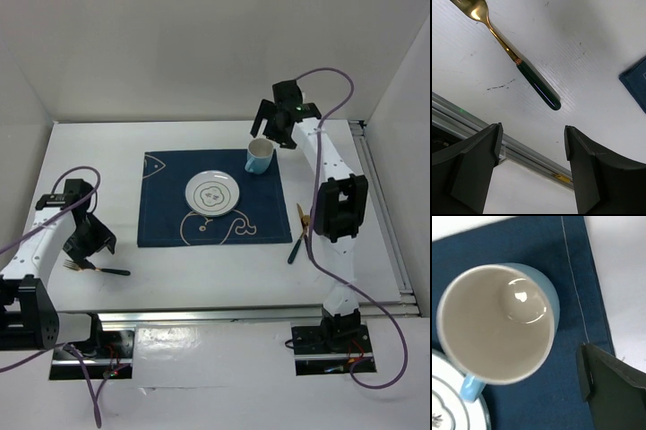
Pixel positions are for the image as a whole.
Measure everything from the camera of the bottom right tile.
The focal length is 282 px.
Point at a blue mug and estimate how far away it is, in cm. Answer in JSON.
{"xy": [492, 322], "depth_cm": 25.5}
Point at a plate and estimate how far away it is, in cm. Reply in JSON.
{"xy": [435, 428], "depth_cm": 34.4}
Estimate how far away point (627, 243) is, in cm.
24.9
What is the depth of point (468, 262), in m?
0.29
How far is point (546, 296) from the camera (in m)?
0.18
